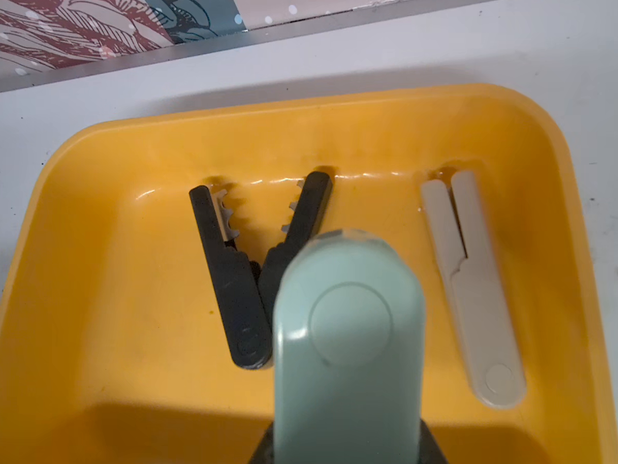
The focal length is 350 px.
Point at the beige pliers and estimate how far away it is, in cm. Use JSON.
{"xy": [477, 288], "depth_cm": 21.8}
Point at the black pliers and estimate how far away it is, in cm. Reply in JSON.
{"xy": [237, 283], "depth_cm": 24.4}
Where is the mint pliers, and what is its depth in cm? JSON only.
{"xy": [348, 363], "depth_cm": 7.2}
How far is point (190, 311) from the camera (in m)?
0.276
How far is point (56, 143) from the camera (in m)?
0.357
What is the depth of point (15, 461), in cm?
21.9
